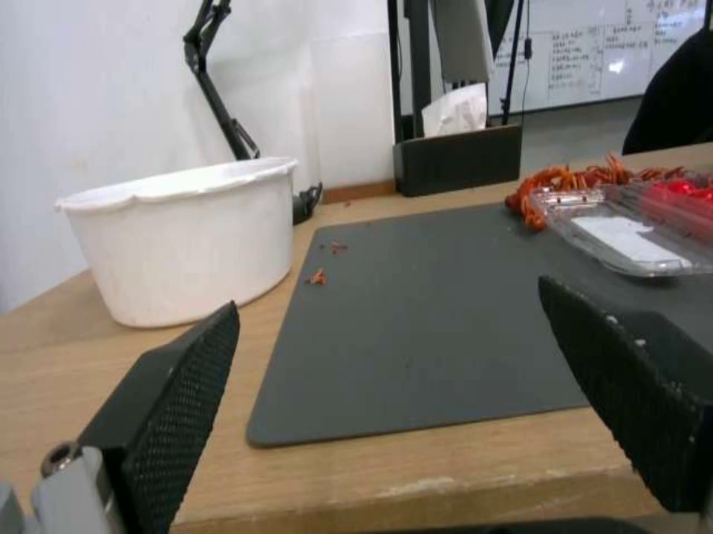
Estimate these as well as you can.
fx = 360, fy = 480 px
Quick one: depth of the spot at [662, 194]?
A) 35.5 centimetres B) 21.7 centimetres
A)

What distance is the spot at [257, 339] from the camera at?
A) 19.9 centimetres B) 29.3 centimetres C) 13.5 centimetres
B)

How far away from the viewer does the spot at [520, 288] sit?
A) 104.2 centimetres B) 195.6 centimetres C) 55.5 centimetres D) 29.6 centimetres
D)

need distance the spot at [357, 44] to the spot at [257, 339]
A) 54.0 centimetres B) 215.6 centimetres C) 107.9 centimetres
A)

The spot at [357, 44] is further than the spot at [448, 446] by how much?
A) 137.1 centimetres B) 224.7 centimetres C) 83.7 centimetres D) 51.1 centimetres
D)

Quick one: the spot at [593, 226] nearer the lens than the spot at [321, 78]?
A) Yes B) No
A)

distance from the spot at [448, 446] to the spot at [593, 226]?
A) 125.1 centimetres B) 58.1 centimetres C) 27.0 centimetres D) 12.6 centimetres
C)

